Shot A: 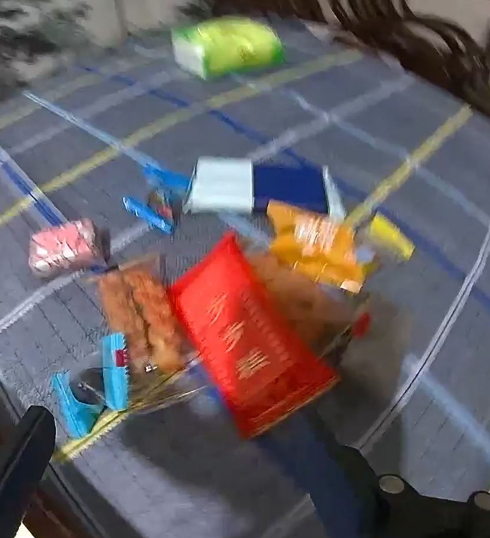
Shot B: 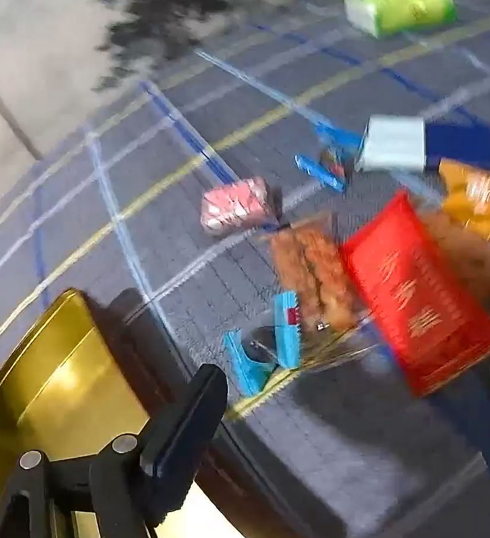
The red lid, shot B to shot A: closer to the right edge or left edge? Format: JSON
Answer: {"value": "left edge"}
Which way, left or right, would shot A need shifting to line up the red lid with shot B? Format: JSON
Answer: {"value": "right"}
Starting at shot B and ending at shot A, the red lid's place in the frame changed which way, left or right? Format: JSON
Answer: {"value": "left"}
